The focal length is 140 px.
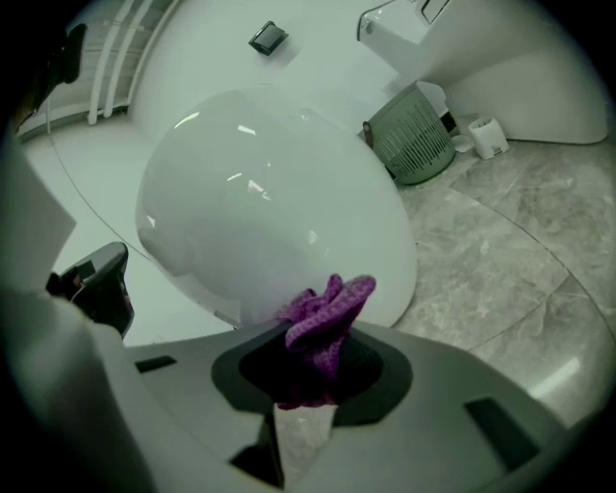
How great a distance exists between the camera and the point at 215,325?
1.881 ft

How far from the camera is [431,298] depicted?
218 mm

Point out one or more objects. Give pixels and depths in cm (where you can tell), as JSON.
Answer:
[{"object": "green basket", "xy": [409, 134], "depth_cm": 35.3}, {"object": "cloth", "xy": [317, 331]}]

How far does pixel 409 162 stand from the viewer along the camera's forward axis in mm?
426

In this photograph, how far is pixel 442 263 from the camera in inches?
9.45

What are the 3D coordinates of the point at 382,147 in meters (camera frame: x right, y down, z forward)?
(0.250, -0.354, 0.438)

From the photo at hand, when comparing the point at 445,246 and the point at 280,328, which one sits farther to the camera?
the point at 445,246

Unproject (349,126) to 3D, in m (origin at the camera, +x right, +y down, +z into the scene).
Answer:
(0.187, -0.608, 0.609)

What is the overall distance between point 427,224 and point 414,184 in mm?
280

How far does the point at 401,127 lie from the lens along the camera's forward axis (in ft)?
1.13

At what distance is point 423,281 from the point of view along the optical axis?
0.835ft

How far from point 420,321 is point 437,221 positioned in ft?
0.85

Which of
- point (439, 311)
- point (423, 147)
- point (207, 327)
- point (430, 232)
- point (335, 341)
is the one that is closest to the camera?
point (335, 341)

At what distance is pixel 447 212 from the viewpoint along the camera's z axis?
296 mm

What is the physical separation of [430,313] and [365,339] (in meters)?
0.23

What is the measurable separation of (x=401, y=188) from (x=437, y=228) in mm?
363

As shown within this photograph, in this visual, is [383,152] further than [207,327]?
No

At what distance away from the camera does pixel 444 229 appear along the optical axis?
0.28 m
